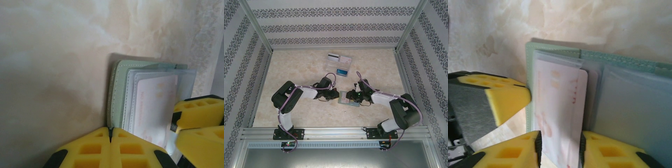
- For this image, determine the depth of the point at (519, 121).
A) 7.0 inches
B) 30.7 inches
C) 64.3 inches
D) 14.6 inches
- A
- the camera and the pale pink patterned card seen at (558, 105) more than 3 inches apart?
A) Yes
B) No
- A
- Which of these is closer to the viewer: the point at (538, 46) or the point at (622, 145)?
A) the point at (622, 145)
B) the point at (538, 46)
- A
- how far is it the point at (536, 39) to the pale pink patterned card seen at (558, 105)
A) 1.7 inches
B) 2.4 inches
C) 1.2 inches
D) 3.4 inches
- B
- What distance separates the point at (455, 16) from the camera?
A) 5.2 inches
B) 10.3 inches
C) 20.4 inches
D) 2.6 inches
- B
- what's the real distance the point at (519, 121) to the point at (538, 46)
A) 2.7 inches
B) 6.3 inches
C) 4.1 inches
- C
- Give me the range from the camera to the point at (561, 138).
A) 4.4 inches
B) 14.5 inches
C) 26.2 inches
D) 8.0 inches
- A
